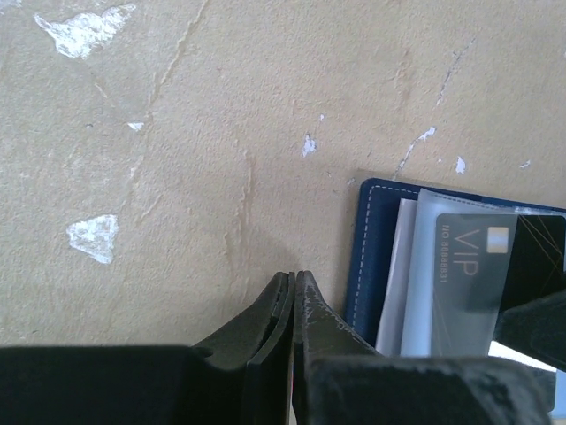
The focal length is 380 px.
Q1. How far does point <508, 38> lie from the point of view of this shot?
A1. Around 16.6 cm.

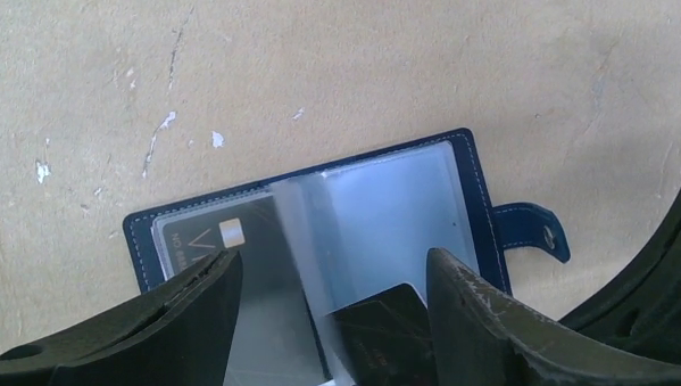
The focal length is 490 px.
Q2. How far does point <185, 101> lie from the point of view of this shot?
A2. Around 21.0 cm.

